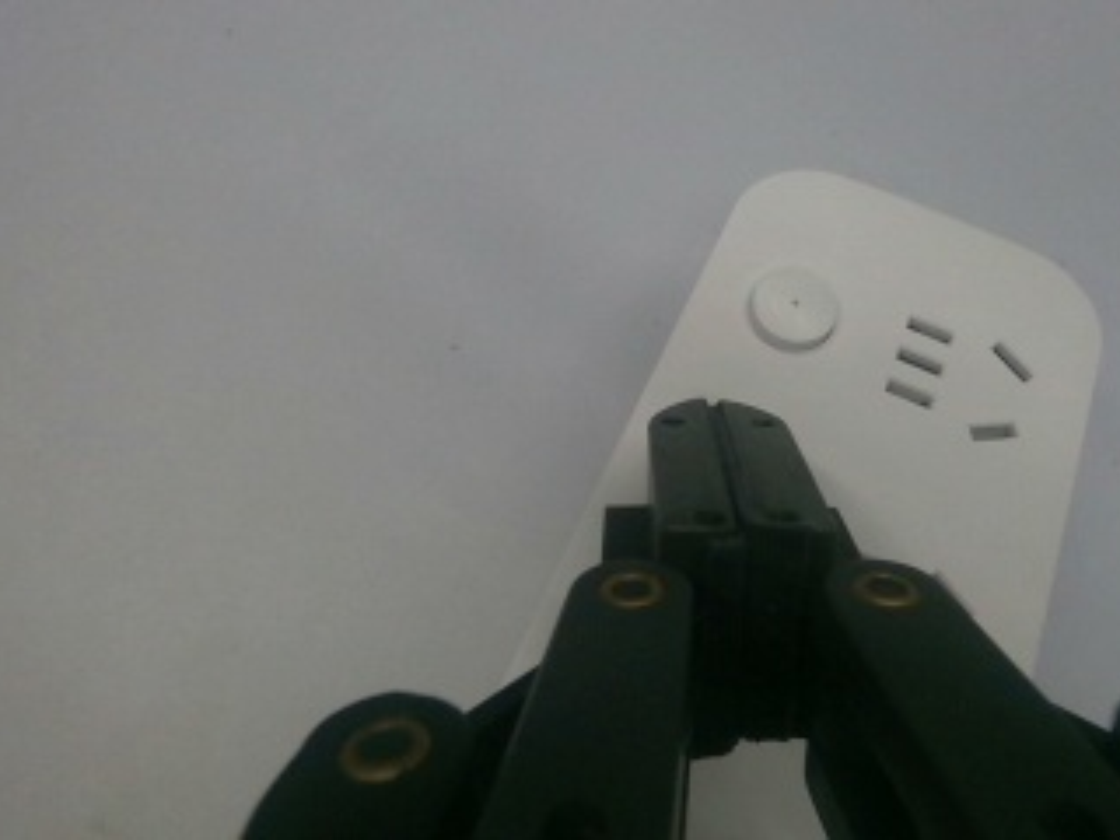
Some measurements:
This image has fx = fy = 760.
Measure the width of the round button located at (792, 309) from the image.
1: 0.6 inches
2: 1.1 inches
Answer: 1: 0.6 inches
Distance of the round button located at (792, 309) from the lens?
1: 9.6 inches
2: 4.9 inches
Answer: 2: 4.9 inches
